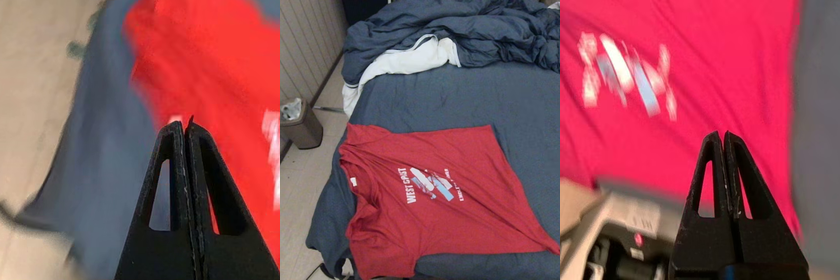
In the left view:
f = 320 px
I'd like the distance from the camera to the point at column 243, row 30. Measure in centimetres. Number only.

42.8

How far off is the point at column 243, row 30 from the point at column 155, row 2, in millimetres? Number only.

125

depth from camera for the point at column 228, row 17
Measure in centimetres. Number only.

42.1

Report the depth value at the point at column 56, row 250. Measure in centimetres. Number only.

98.7

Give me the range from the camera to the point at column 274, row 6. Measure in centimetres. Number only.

45.0

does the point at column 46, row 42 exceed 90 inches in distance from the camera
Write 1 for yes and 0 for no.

0

